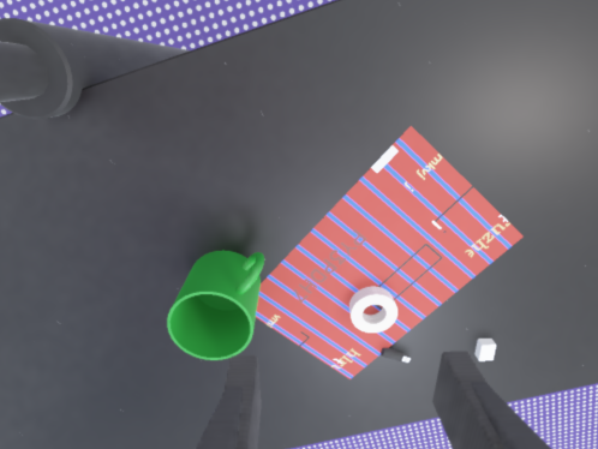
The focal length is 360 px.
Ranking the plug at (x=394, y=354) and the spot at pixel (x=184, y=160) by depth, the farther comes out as the plug at (x=394, y=354).
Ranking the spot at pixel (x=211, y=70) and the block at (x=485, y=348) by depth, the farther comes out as the block at (x=485, y=348).
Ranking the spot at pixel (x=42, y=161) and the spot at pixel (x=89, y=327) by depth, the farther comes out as the spot at pixel (x=89, y=327).
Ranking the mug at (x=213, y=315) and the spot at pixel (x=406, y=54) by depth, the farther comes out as the mug at (x=213, y=315).
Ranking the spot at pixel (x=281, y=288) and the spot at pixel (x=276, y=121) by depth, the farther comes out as the spot at pixel (x=281, y=288).
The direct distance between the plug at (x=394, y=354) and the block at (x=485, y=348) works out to 5 inches.
